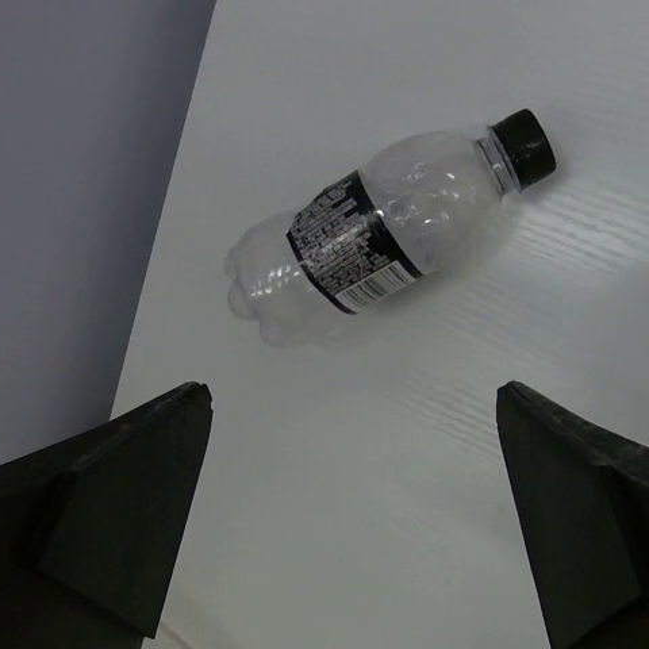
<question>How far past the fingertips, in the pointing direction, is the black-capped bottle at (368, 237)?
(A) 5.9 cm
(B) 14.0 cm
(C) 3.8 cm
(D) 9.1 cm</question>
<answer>D</answer>
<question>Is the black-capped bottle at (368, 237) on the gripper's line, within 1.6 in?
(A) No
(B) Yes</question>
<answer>B</answer>
